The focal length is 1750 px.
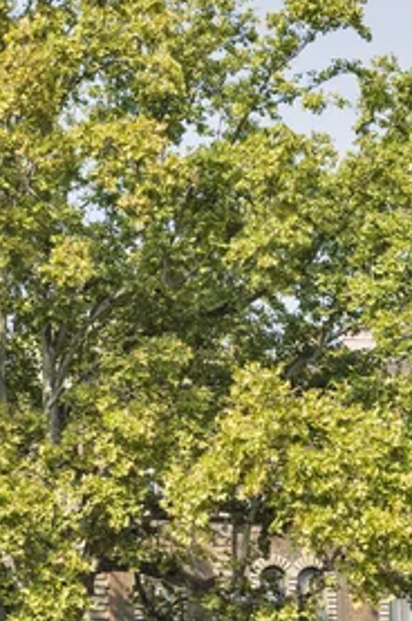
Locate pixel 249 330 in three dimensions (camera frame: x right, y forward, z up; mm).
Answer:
(800, 32197, -371)

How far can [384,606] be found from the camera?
5315 centimetres

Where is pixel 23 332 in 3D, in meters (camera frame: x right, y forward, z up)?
(-3.46, 33.14, -0.42)

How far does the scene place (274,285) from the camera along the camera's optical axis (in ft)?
99.1

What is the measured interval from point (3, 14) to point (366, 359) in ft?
28.6

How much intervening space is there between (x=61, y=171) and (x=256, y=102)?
4.80 metres

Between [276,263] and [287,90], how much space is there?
4.59 metres

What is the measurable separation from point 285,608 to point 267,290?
5933 millimetres

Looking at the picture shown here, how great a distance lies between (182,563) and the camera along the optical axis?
101 feet

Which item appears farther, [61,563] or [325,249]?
[325,249]

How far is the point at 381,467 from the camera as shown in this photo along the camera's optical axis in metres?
26.8

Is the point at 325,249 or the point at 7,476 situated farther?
the point at 325,249

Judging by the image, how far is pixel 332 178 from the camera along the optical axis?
3085cm

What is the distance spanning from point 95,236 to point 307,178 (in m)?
3.82

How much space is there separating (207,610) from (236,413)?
5611mm

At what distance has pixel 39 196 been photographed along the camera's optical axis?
97.4ft

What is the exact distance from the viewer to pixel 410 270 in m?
29.6

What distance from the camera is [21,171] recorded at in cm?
2922

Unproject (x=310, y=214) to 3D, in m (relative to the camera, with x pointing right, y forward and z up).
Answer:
(1.78, 30.27, 1.65)

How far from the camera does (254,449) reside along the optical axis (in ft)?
86.7
